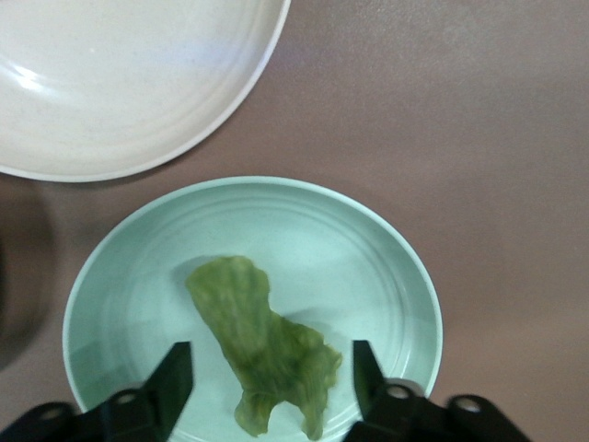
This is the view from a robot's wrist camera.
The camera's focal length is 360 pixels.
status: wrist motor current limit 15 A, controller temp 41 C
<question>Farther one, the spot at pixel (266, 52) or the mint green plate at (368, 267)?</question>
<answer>The mint green plate at (368, 267)</answer>
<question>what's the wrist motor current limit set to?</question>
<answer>15 A</answer>
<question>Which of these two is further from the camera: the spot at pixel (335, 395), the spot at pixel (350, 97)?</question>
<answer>The spot at pixel (335, 395)</answer>
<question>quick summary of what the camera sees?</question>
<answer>A green lettuce-like leaf sits on a mint green plate near two black gripper fingers, with part of an off-white dish at the top left of a brownish surface.</answer>
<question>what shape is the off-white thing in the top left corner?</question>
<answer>round, partly cut off</answer>
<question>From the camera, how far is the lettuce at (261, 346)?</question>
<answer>19.5 cm</answer>
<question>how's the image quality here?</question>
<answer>It's a bit soft and slightly grainy, but the main objects are easy to make out.</answer>
